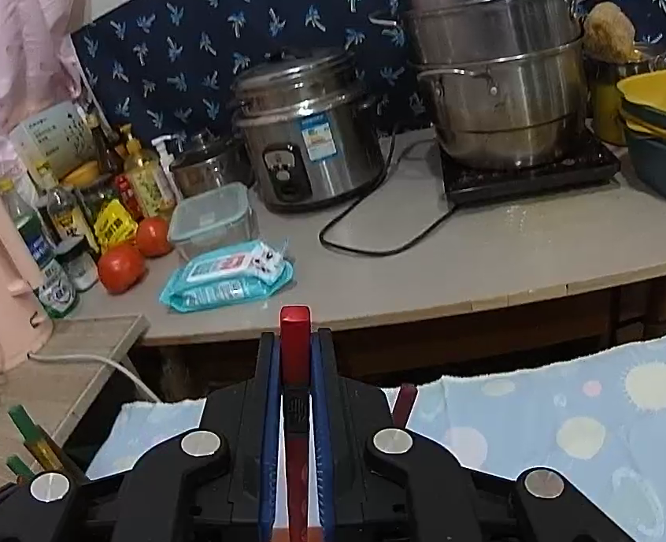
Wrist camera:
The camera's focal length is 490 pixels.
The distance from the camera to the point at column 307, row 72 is seventy-six centimetres.
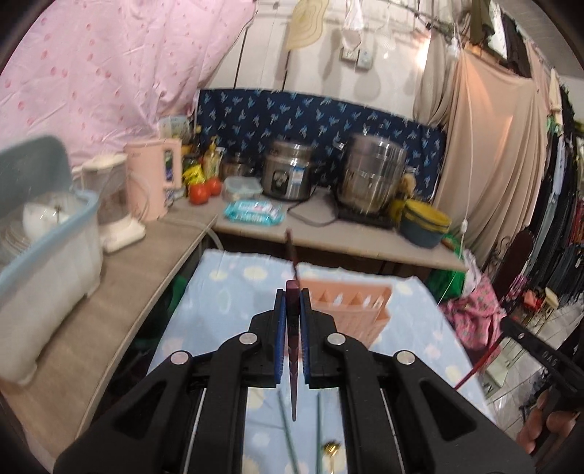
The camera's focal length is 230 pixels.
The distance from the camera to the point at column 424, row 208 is ninety-four centimetres.
